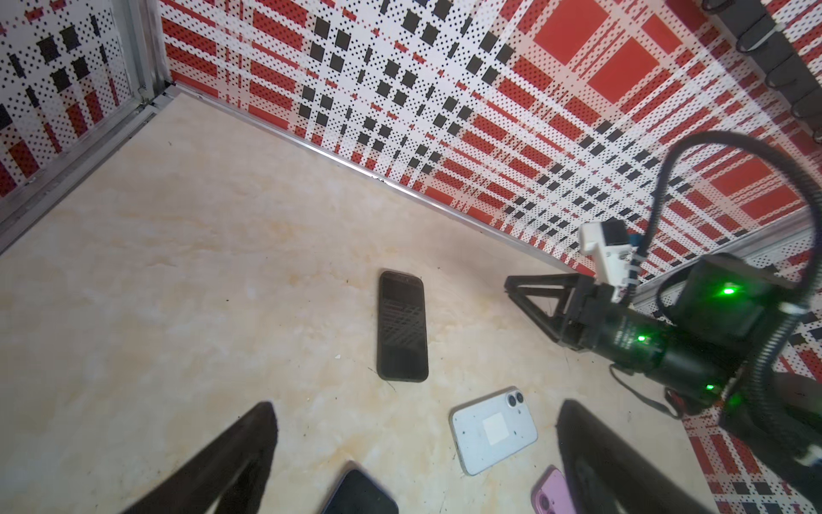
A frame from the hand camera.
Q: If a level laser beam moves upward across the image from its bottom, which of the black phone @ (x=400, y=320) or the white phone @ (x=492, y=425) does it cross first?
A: the white phone
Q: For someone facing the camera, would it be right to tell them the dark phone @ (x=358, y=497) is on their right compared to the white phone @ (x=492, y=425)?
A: yes
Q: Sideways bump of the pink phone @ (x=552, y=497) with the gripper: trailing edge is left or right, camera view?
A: left
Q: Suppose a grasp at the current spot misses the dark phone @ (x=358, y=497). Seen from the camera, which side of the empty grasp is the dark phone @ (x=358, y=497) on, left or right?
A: left
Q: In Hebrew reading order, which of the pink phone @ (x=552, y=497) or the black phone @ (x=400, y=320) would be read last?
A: the black phone
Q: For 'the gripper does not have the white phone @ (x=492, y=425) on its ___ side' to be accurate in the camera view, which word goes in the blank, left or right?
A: left
